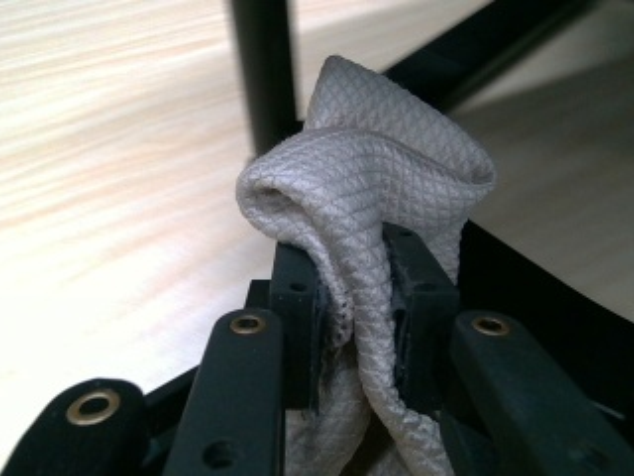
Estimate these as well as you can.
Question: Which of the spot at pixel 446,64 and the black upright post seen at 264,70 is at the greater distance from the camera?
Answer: spot at pixel 446,64

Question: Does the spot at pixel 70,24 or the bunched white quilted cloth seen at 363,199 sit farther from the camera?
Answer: spot at pixel 70,24

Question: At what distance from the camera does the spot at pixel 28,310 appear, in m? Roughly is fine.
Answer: 0.13

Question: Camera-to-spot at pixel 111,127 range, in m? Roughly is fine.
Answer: 0.18

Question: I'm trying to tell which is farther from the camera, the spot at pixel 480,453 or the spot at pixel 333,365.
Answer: spot at pixel 333,365

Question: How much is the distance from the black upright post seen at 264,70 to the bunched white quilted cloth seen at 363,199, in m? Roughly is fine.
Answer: 0.05

